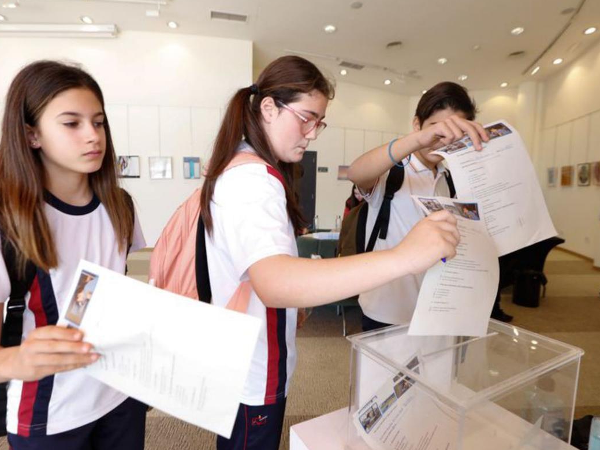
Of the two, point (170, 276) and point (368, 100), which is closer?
point (170, 276)

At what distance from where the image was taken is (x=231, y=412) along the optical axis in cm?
46

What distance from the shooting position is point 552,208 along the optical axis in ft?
27.9

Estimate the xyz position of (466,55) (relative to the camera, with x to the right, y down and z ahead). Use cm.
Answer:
(343, -350, 725)

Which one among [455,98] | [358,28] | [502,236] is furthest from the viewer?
[358,28]

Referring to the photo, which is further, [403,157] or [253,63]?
[253,63]

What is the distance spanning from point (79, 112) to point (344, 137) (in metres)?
8.37

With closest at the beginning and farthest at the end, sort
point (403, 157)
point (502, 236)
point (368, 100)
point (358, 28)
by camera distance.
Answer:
point (502, 236) → point (403, 157) → point (358, 28) → point (368, 100)

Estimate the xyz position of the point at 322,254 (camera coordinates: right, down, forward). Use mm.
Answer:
(231, 305, 3613)

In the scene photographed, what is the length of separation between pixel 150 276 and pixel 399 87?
965cm

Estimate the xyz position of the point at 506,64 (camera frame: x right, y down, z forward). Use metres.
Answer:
(4.56, -3.54, 7.79)

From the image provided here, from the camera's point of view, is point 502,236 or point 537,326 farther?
point 537,326

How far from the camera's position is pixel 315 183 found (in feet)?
28.5

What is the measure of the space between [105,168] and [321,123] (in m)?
0.61

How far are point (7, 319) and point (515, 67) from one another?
981 centimetres

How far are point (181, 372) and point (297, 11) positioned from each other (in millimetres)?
6198

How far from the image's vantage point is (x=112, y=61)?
6326mm

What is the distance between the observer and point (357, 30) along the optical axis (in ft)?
20.3

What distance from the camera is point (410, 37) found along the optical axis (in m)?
6.40

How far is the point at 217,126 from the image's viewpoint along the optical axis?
6698 mm

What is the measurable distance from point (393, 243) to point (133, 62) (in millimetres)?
6884

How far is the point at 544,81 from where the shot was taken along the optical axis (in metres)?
8.84

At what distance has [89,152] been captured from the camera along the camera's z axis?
81 centimetres
